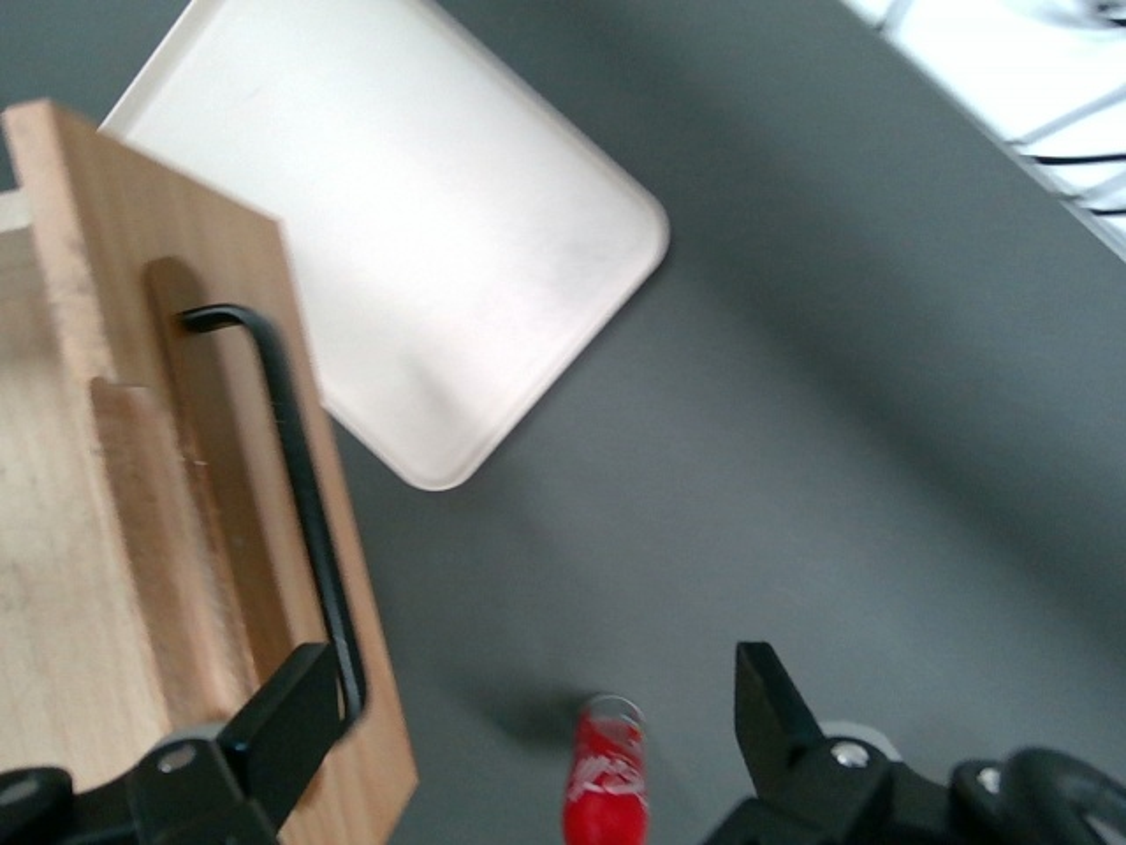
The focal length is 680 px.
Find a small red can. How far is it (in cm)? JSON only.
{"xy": [602, 794], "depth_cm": 40.1}
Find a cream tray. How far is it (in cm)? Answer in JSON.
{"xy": [407, 231], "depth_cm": 49.7}
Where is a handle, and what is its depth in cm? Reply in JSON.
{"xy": [303, 484], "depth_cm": 20.0}
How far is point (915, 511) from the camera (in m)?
0.482
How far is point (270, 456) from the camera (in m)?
0.222
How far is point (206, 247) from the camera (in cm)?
22.3
